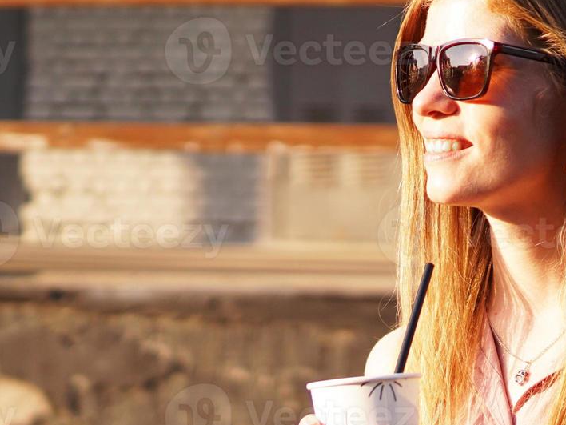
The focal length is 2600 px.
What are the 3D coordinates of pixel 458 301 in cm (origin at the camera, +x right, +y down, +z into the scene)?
(27, 14, 403)

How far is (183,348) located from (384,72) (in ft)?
33.4

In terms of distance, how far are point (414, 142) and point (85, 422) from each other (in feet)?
20.4

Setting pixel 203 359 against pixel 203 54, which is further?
pixel 203 54

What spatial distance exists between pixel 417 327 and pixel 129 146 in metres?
6.30

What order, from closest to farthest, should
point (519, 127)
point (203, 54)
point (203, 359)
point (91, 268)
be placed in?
point (519, 127)
point (203, 359)
point (91, 268)
point (203, 54)

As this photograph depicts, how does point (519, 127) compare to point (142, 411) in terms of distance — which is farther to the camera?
point (142, 411)

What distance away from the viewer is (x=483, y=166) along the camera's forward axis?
3634 mm

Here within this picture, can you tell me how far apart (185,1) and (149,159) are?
9877mm

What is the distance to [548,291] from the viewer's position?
12.6 ft

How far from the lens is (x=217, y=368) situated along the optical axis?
10.0 m

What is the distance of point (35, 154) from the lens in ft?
67.6

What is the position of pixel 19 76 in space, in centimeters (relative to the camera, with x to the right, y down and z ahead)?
(-212, -109, 2100)

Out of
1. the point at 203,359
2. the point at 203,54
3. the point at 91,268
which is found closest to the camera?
the point at 203,359

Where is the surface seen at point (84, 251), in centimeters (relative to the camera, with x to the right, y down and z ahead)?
(-119, 23, 1559)

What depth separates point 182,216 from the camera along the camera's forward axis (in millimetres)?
20176

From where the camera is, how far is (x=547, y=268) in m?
3.85

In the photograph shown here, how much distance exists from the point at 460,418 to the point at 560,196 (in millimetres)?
356

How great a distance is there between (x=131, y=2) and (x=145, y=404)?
5.29 feet

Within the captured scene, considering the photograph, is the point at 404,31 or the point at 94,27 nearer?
the point at 404,31

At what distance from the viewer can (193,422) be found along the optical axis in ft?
33.2

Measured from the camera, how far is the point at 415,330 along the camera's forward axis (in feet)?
12.6

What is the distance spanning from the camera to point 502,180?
143 inches
